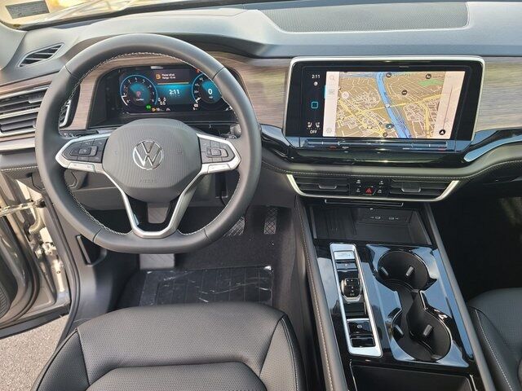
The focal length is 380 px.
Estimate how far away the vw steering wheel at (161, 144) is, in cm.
63.8
